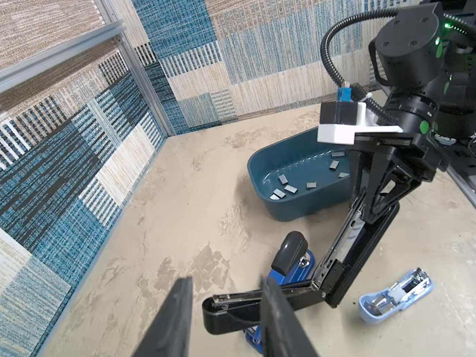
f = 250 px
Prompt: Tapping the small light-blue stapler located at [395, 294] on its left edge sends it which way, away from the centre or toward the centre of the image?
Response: Away from the centre.

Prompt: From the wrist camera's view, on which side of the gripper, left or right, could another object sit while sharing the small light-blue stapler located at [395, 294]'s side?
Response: Right.

